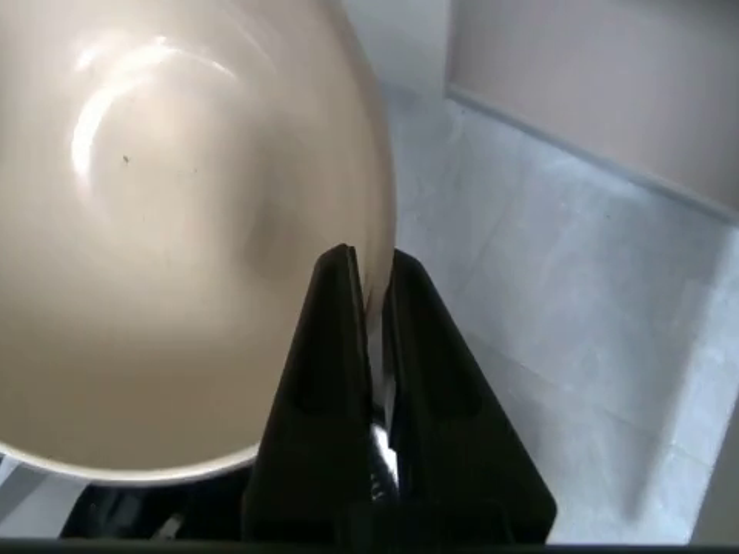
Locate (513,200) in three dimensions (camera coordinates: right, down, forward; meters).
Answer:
(0.180, -0.096, 0.649)

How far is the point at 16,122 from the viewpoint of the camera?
0.163m

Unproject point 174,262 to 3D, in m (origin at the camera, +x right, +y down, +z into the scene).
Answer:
(-0.070, -0.005, 0.175)

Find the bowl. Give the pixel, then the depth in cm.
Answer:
[117, 231], 17.8 cm

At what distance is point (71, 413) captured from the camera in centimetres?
14.3

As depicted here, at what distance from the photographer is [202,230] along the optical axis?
0.569ft

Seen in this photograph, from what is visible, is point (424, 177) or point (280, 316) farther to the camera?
point (424, 177)

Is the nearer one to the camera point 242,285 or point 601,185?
point 242,285

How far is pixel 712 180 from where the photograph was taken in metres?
0.504

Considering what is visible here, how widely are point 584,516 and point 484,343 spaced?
0.240 m

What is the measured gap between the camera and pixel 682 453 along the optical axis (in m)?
0.617

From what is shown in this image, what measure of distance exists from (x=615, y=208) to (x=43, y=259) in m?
0.625

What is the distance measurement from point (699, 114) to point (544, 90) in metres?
0.144

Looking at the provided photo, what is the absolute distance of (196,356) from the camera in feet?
0.526

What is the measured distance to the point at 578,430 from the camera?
24.94 inches

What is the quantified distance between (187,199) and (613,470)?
634mm

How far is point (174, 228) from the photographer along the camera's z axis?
0.575 ft

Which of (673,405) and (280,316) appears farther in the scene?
(673,405)
